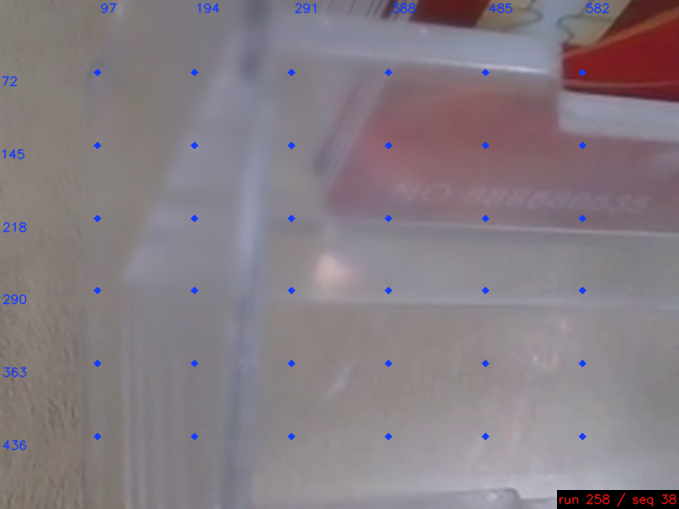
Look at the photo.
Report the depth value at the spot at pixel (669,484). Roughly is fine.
About 143 mm.
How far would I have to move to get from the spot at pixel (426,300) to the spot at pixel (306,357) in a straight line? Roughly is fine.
About 18 mm.
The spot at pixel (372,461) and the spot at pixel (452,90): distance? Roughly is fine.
About 59 mm.
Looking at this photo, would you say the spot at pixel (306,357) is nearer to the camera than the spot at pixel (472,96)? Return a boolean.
False
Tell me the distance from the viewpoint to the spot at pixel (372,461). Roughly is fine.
About 127 mm.
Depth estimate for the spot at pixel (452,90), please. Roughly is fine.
About 83 mm.
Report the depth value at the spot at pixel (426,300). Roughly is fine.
About 131 mm.
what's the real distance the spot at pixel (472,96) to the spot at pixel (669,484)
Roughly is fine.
About 83 mm.
